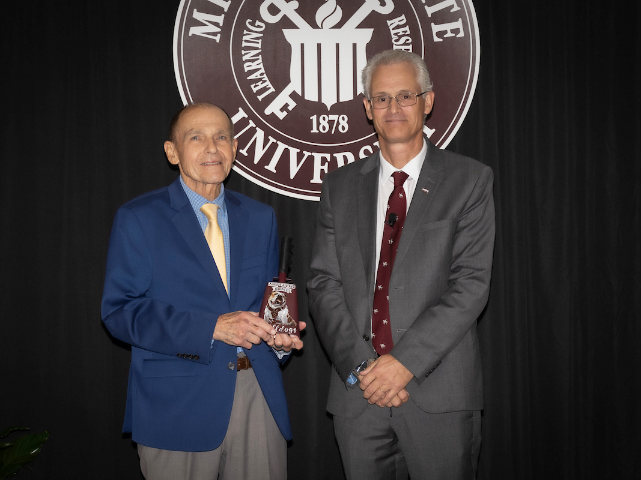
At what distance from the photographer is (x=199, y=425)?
1.77 meters

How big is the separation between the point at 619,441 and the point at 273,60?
264cm

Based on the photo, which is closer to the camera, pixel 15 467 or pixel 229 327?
pixel 229 327

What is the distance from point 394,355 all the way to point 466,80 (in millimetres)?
1666

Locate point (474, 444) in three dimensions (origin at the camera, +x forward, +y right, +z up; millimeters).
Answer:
(1894, 516, -683)

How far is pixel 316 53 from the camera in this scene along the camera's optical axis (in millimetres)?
2848

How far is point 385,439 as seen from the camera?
1856 mm

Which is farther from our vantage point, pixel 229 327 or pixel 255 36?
pixel 255 36

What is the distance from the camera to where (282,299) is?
1.73 metres

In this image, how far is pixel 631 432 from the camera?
292 centimetres

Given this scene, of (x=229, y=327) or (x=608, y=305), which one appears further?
(x=608, y=305)

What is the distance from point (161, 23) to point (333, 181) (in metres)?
1.44

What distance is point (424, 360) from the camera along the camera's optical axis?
174 cm

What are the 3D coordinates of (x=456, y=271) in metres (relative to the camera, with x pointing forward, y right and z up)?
(1.88, 0.45, -0.10)

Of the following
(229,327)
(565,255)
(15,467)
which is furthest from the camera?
(565,255)

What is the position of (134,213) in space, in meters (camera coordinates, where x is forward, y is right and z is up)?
(1.83, -0.60, 0.08)

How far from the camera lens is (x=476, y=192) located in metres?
1.88

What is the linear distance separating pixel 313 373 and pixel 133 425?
123cm

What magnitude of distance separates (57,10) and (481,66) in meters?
2.16

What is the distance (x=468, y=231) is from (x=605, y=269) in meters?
1.45

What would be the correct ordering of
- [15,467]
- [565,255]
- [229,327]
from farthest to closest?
[565,255], [15,467], [229,327]

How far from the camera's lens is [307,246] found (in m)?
2.90

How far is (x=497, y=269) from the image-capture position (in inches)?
114
